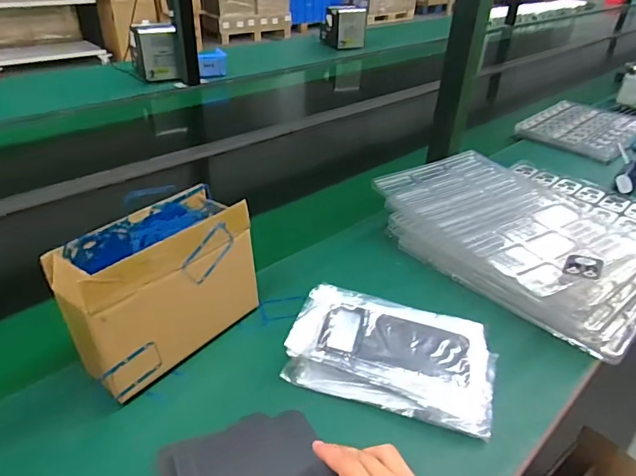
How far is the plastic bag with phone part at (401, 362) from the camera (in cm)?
49.7
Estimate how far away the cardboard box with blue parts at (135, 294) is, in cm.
49.2
